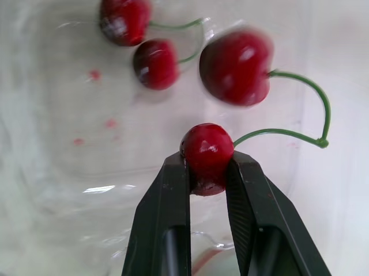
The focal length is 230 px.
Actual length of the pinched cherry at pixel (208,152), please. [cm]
3
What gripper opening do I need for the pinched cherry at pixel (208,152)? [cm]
2
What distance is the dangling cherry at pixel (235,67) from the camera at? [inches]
3
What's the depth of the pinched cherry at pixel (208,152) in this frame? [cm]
8
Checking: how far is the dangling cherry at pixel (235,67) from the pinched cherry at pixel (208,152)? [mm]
34
